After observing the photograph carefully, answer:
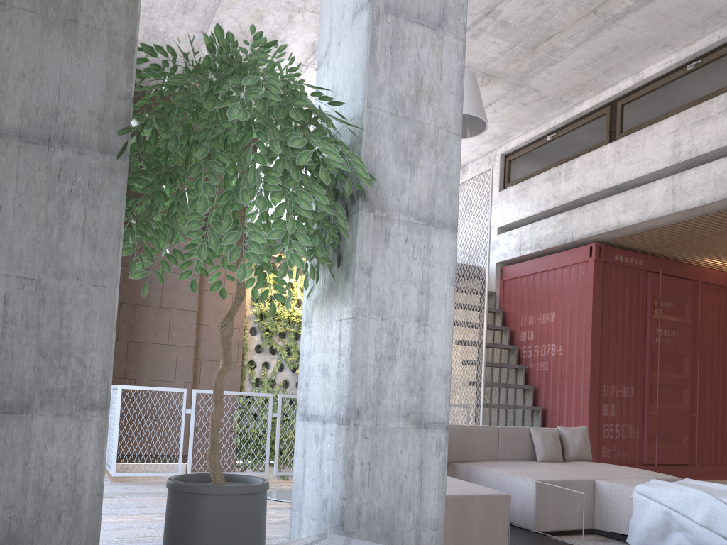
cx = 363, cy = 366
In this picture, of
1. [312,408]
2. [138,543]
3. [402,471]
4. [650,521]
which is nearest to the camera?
[402,471]

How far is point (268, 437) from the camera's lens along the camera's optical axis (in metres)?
7.11

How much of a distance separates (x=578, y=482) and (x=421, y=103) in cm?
358

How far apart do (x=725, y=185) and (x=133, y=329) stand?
23.7 feet

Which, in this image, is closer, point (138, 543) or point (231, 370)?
point (138, 543)

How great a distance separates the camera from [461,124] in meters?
2.31

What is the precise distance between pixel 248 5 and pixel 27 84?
5866mm

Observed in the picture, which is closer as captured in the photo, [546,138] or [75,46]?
[75,46]

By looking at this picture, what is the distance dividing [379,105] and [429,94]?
0.22m

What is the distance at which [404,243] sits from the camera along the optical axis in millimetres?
2187

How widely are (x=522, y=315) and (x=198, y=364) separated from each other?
4793 mm

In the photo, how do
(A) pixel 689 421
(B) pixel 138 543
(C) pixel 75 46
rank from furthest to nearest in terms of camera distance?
(A) pixel 689 421
(B) pixel 138 543
(C) pixel 75 46

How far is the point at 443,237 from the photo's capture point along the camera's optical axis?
2.26 metres

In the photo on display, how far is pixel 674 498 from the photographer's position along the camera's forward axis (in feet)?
14.1

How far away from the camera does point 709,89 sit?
267 inches

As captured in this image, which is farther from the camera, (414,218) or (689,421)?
(689,421)

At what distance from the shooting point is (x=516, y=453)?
6085 millimetres

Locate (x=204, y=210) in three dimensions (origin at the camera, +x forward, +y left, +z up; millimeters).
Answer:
(1769, 453, 443)

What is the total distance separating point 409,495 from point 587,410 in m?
6.43

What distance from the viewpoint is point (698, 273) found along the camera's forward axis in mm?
9019

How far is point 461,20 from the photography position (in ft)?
7.64

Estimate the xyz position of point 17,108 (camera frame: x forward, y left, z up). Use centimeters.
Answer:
(167, 93, 69)

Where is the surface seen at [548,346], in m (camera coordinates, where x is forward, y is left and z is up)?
(8.74, -2.60, 0.28)
